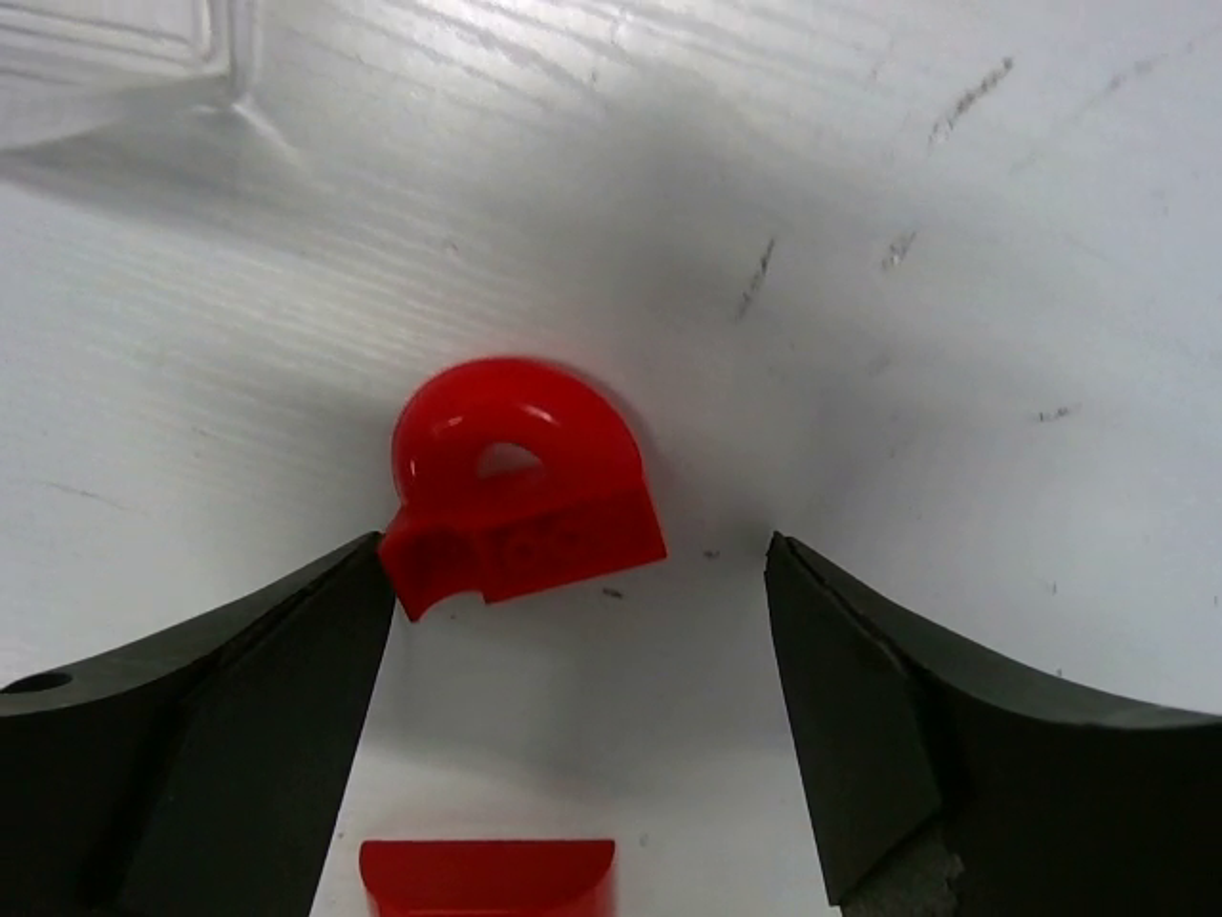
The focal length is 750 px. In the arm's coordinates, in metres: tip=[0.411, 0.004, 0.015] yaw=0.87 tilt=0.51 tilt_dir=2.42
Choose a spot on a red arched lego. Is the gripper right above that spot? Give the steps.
Red arched lego: pixel (503, 535)
Where the gripper would land: (579, 552)
Offset right in the image ≈ -0.013 m
Offset up in the image ≈ 0.012 m
Image right, in the arm's axes = (cos(yaw), sin(yaw)) = (cos(0.87), sin(0.87)) = (0.645, 0.764)
Image up, in the arm's axes = (-sin(yaw), cos(yaw)) = (-0.764, 0.645)
Move = offset right * image right + offset up * image up = -0.013 * (0.645, 0.764) + 0.012 * (-0.764, 0.645) = (-0.018, -0.002) m
Target = tip + move = (0.411, 0.004) + (-0.018, -0.002) = (0.393, 0.002) m
Distance to move = sqrt((-0.018)^2 + (-0.002)^2) = 0.018 m
Lined up (within 0.02 m)? 0.018 < 0.02, so yes
